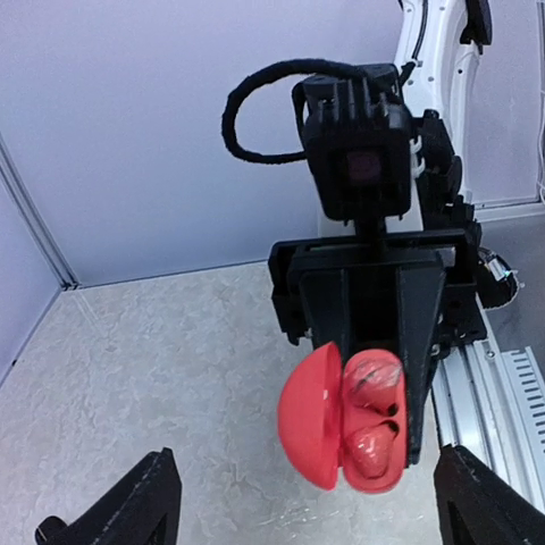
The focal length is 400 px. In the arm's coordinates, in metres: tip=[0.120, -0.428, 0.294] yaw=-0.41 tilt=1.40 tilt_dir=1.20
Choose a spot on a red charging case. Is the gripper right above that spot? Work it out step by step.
Red charging case: at (320, 419)
Where the gripper would land: (314, 486)
Offset right in the image ≈ 0.004 m
Offset up in the image ≈ 0.015 m
Image right, in the arm's axes = (cos(yaw), sin(yaw)) = (cos(-0.41), sin(-0.41)) = (0.917, -0.399)
Image up, in the arm's axes = (-sin(yaw), cos(yaw)) = (0.399, 0.917)
Move = offset right · image right + offset up · image up = 0.004 · (0.917, -0.399) + 0.015 · (0.399, 0.917) = (0.010, 0.012) m
Goal = tip + move = (0.120, -0.428) + (0.010, 0.012) = (0.130, -0.416) m
Distance to move = √(0.010² + 0.012²) = 0.016 m
Lined up (within 0.02 m)? 0.016 < 0.02, so yes
